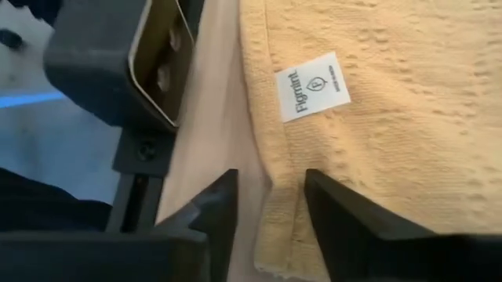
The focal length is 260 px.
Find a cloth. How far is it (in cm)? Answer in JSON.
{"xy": [405, 144], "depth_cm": 11.0}
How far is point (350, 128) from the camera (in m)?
0.11
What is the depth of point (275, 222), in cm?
10.3
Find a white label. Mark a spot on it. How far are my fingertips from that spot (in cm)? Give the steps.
Where the fingertips would meet: at (274, 184), depth ≈ 10.9 cm
White label: at (311, 82), depth ≈ 12.1 cm
Forward = object depth - fingertip depth = 12.1 - 10.9 = 1.2 cm
Right of the fingertips ≈ 1.8 cm
Down from the fingertips ≈ -4.6 cm
Distance = sqrt(forward^2 + right^2 + down^2) = sqrt(1.2^2 + 1.8^2 + (-4.6)^2) = 5.1 cm
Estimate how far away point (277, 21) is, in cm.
13.0
